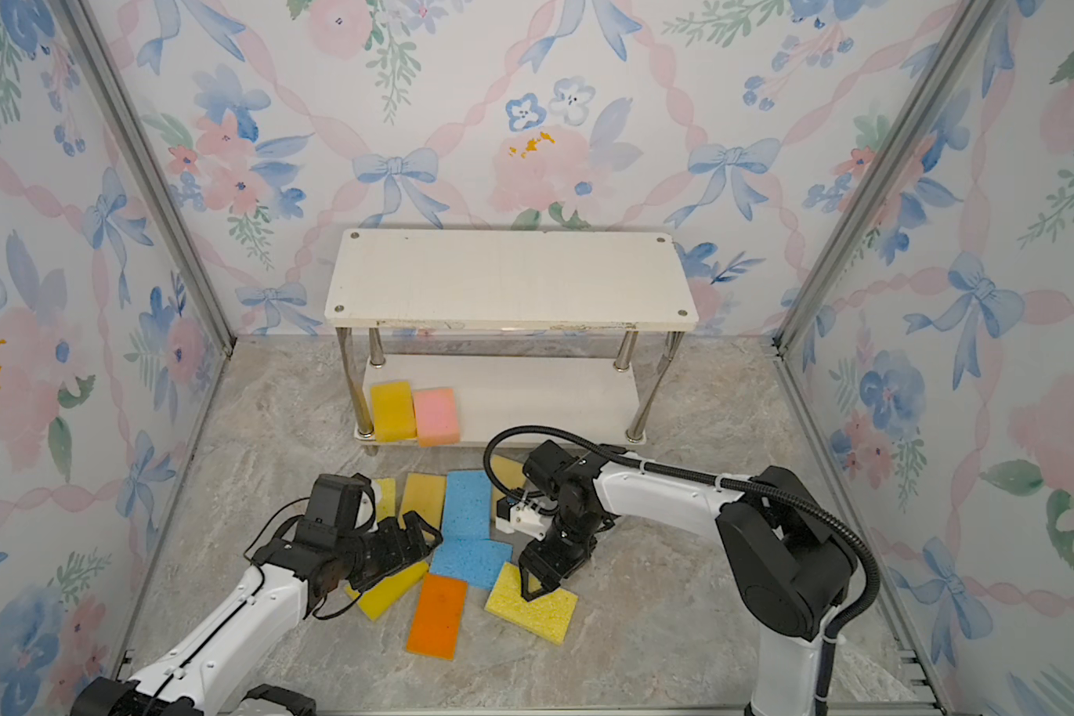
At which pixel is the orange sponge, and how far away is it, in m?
(435, 624), 0.856 m
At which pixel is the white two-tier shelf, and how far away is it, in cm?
(569, 322), 77.4 cm
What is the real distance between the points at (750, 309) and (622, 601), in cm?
68.6
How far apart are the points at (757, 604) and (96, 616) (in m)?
0.870
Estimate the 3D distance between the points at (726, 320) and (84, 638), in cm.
126.3
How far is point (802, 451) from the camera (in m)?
1.059
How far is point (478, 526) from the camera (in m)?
0.923
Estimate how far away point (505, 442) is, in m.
0.772
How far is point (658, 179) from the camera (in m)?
0.999
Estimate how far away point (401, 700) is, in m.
0.802
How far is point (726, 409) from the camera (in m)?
1.125
